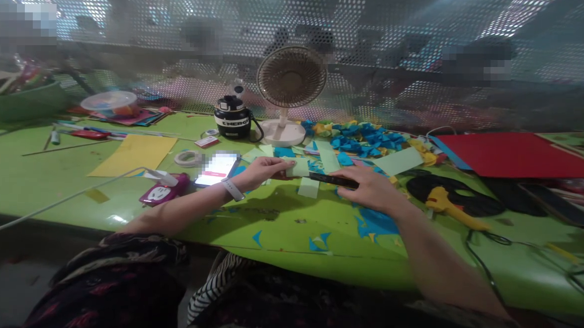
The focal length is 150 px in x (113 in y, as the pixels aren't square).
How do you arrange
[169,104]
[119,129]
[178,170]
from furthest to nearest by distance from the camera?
[169,104], [119,129], [178,170]

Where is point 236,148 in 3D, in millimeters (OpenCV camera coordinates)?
(-188, -69, 500)

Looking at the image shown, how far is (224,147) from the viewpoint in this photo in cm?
49.7

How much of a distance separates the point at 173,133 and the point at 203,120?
148 mm

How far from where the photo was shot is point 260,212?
340 mm

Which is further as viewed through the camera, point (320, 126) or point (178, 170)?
point (320, 126)

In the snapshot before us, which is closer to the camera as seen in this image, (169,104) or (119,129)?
(119,129)

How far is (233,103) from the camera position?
42.8cm

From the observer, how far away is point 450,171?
0.574 meters

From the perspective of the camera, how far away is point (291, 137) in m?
0.539

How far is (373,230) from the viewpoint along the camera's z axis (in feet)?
1.163

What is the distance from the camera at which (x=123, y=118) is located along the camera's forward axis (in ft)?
1.692

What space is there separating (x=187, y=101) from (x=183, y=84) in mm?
296

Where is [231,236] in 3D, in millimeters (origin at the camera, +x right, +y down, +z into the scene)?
(-117, 184, 290)

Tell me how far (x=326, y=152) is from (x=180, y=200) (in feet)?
1.454

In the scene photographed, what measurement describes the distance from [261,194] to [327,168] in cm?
22.2

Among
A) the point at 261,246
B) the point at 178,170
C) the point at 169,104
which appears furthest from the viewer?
the point at 169,104

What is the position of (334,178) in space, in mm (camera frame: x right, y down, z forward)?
(82, 38, 325)

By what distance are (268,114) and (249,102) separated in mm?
157

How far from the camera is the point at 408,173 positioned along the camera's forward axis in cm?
52.3

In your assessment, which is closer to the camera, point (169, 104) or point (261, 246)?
point (261, 246)

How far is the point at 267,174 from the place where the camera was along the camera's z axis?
0.291m

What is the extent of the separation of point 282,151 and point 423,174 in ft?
1.389
